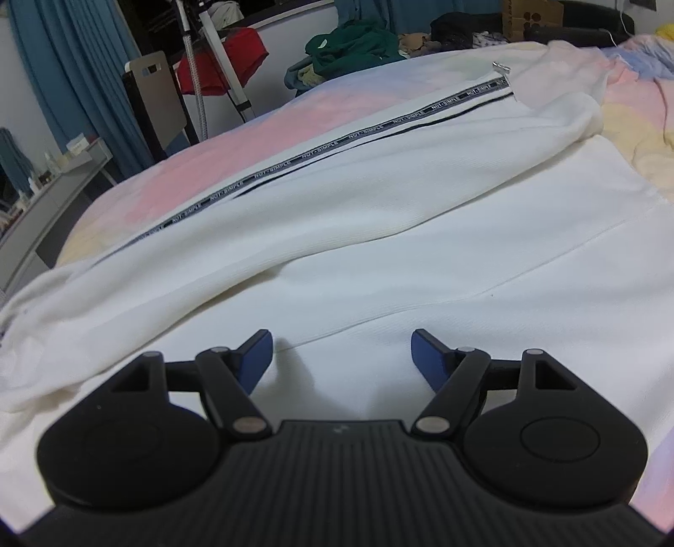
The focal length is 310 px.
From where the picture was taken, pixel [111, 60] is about 44.0 in away.
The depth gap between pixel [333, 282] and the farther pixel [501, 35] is 32.6 in.
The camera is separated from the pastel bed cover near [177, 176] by 17.0 in.
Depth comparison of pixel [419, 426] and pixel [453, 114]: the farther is pixel [453, 114].
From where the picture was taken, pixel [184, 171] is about 17.1 in away.
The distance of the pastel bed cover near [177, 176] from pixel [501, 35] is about 57.9 in.
